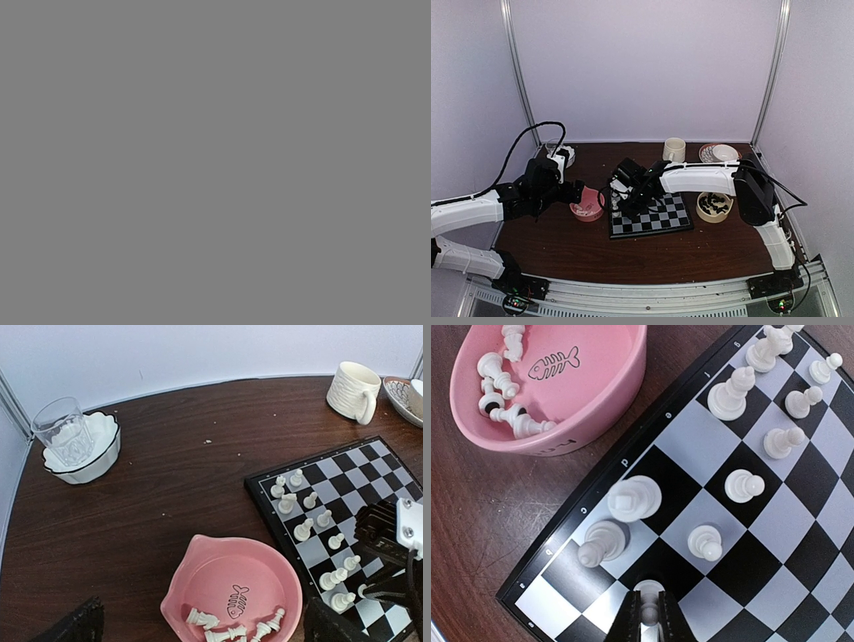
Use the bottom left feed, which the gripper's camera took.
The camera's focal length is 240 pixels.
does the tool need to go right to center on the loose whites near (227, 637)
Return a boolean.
True
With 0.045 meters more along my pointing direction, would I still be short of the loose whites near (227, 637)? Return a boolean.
True
